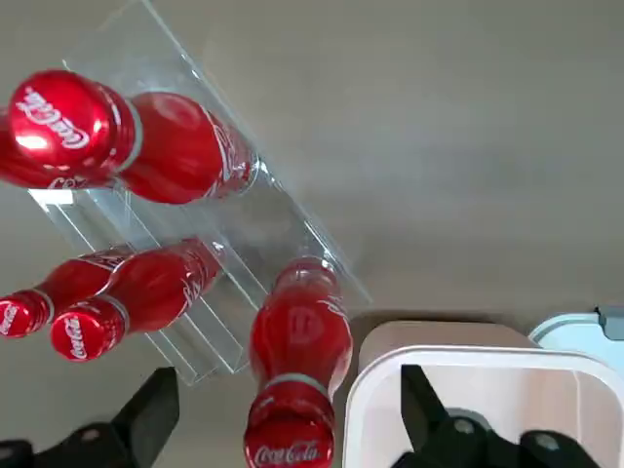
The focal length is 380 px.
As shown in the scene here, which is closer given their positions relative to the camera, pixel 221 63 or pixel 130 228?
pixel 221 63

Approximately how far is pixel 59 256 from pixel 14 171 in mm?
414

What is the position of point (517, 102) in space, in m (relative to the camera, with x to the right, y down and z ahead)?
(0.222, -0.145, 0.408)

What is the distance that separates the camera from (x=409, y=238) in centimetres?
43.3

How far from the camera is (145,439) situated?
112 millimetres

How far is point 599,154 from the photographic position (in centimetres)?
41.3

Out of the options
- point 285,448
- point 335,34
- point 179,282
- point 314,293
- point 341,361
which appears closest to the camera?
point 285,448

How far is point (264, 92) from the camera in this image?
41.5 centimetres

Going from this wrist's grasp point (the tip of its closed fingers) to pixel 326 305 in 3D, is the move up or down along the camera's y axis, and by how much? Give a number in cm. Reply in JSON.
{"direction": "up", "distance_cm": 2.1}

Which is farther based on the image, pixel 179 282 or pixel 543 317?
pixel 543 317

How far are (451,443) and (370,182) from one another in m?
0.35

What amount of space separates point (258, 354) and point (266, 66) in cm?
34.6

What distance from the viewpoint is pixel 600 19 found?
394 millimetres

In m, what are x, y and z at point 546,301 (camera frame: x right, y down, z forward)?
(0.273, 0.077, 0.438)

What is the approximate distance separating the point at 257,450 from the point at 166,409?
3.8 centimetres

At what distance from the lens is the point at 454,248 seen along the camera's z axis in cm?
43.3

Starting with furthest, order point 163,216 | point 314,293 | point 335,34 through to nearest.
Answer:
1. point 163,216
2. point 335,34
3. point 314,293

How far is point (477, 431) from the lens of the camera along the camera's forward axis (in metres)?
0.09

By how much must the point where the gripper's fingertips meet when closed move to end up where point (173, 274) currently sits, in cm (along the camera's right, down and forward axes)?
(-8.3, -2.9, 8.9)

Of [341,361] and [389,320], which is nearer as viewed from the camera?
[341,361]

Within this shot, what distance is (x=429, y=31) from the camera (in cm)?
40.1

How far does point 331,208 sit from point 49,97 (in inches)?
13.55

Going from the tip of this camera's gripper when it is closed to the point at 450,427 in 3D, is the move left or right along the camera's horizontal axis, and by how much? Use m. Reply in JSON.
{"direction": "right", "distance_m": 0.043}

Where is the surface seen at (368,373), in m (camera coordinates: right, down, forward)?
(0.045, 0.113, 0.307)

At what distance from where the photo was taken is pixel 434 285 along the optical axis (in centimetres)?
44.0

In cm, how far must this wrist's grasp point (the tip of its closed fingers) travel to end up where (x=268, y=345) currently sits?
1.3

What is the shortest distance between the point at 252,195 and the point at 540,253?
1.107 ft
